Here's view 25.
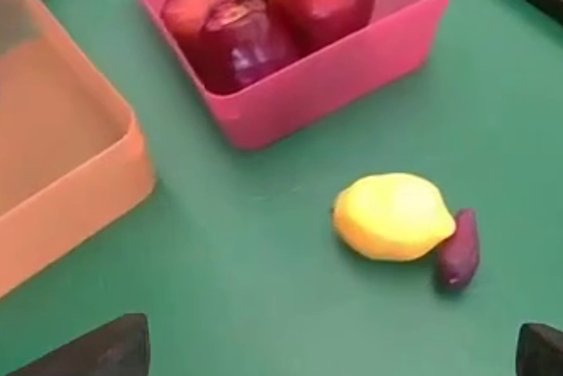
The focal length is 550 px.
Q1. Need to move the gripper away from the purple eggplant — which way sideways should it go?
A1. Left

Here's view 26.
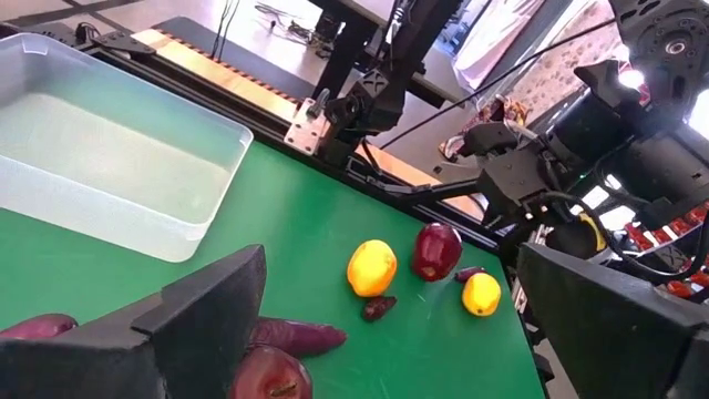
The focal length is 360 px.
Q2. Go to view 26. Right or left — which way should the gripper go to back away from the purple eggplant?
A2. Right

